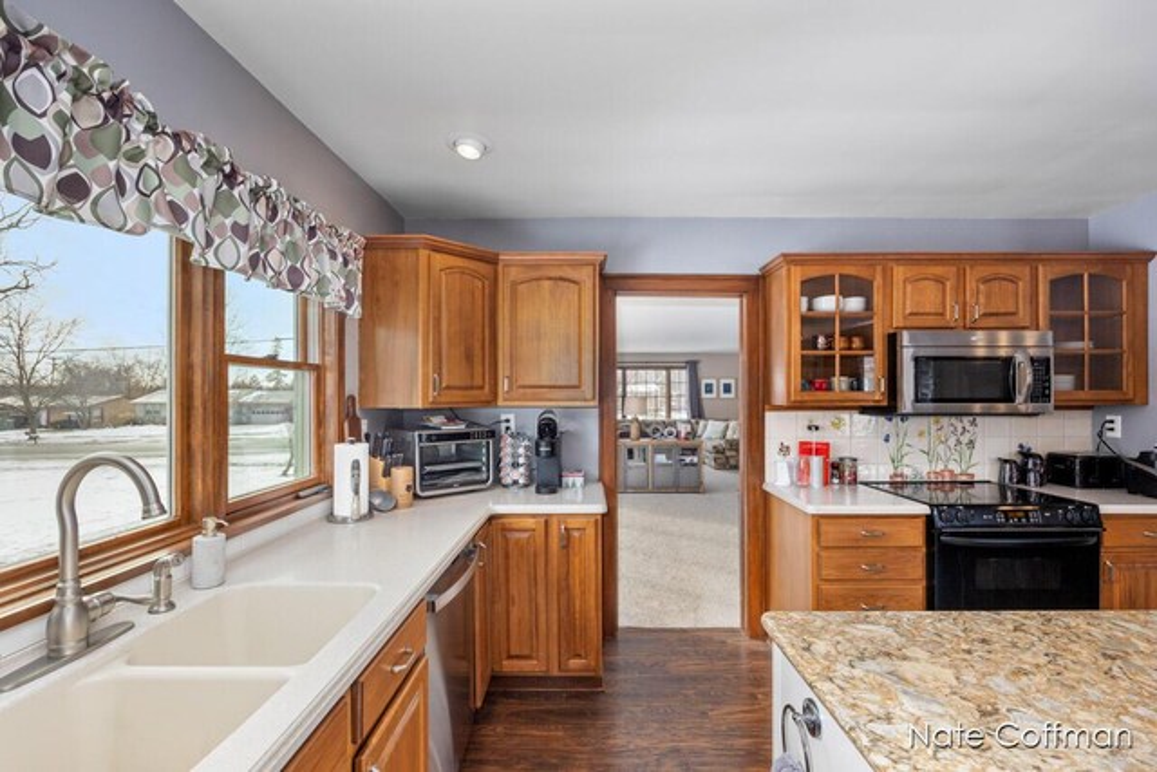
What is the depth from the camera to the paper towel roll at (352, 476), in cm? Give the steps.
Edge pixels: (350, 441), (350, 522)
Physical span across the view ≈ 32.5 cm
Apparent span = 522 - 441 = 81 px
Focal length ≈ 550 px
Distance = focal length · physical span / apparent span = 550 · 32.5 / 81 = 220.7 cm
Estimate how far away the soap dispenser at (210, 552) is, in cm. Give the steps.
Edge pixels: (210, 516), (207, 589)
Physical span across the view ≈ 19.9 cm
Apparent span = √((210 - 207)² + (589 - 516)²) = 73 px
Distance = focal length · physical span / apparent span = 550 · 19.9 / 73 = 149.9 cm
